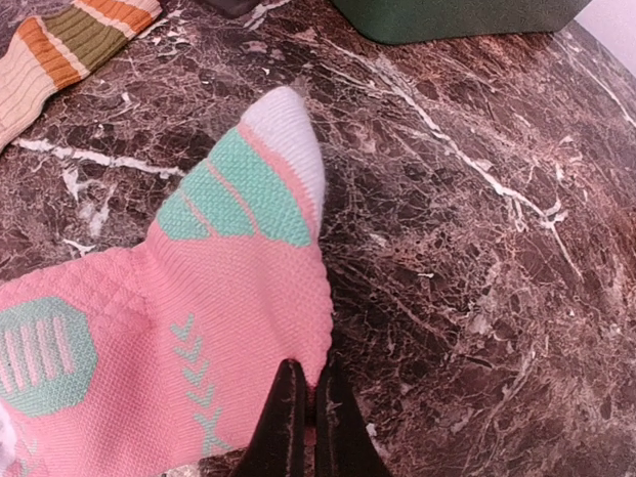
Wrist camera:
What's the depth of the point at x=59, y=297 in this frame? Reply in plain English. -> The distance between the camera and the point at x=59, y=297 comes out to 10.4 centimetres.
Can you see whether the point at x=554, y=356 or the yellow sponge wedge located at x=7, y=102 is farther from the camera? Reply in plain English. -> The camera can't see the yellow sponge wedge from here.
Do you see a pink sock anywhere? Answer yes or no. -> yes
